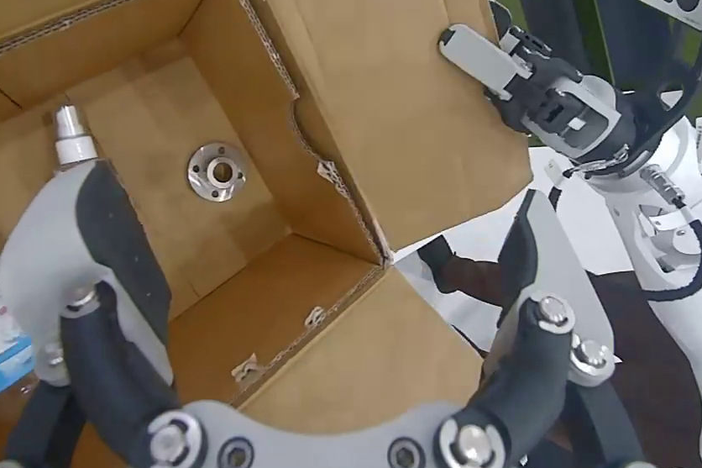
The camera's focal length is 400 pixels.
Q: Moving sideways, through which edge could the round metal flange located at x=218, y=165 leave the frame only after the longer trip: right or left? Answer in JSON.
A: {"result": "right"}
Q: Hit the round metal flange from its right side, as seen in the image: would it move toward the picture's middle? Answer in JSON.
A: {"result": "no"}
